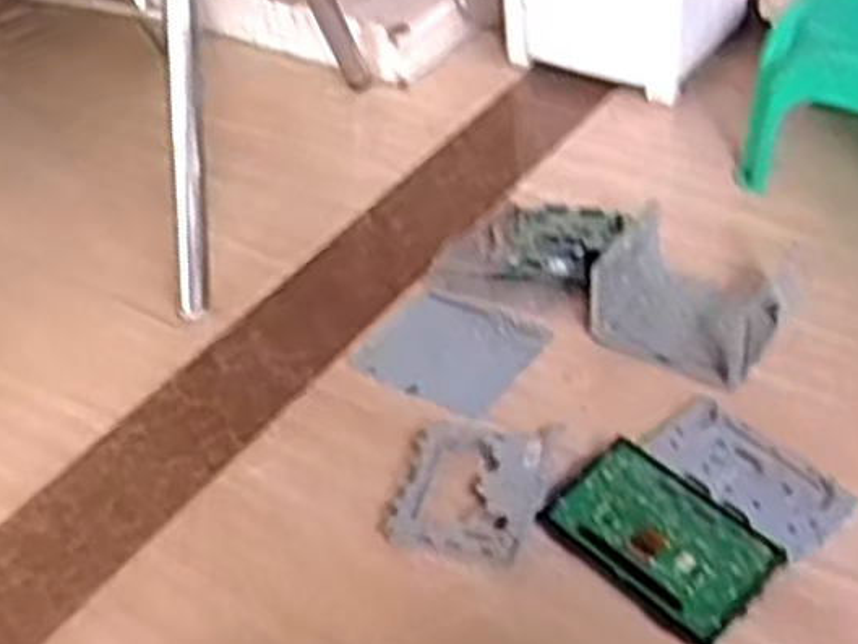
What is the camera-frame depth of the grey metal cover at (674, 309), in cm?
122.0
